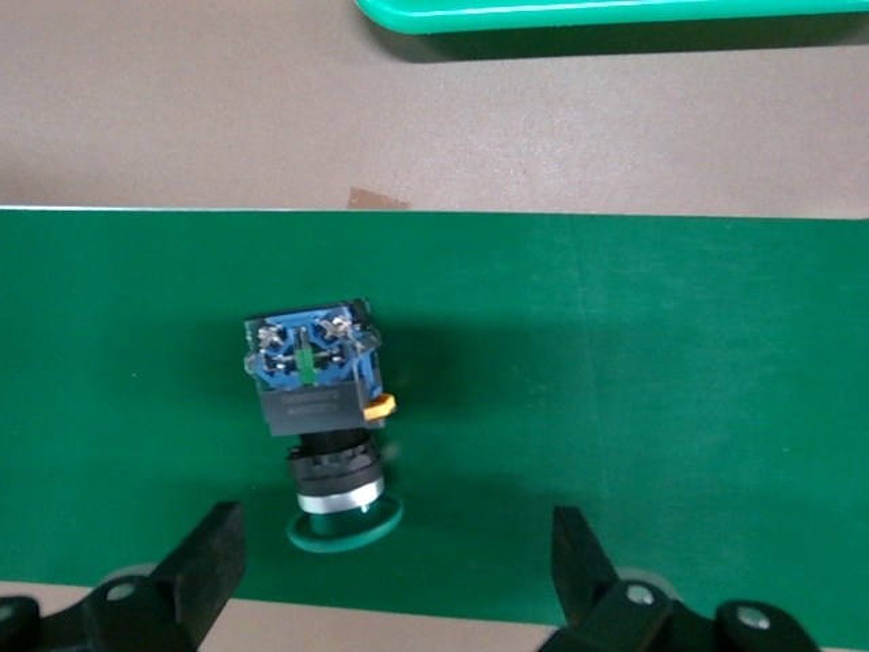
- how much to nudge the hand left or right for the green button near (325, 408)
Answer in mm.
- Left: 22 millimeters
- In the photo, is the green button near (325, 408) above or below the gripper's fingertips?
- Above
